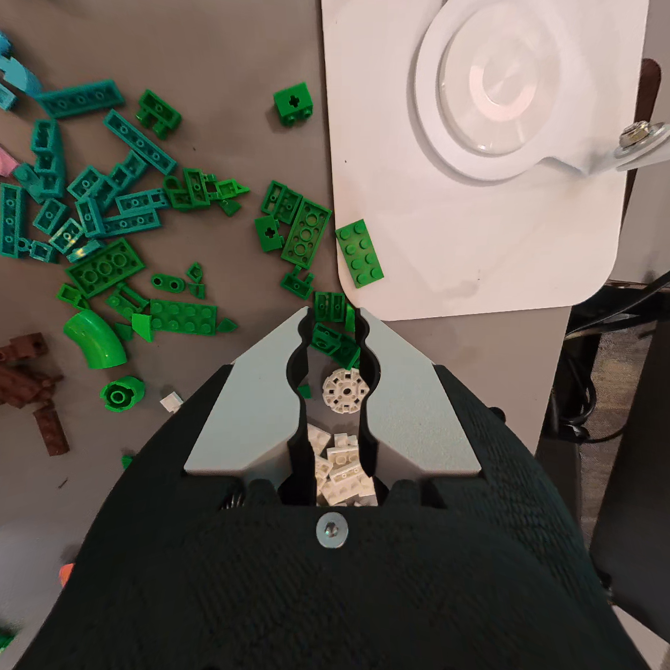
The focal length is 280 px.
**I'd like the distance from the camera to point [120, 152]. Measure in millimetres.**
Its depth is about 132 mm.

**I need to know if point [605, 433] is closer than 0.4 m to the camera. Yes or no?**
yes

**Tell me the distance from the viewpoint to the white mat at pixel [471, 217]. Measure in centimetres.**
It's 15.4 cm away.

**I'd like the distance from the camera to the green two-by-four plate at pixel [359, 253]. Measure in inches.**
Roughly 5.8 in from the viewpoint.

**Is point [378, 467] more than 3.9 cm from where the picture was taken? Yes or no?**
yes

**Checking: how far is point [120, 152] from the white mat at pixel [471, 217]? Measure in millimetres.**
Around 179 mm.

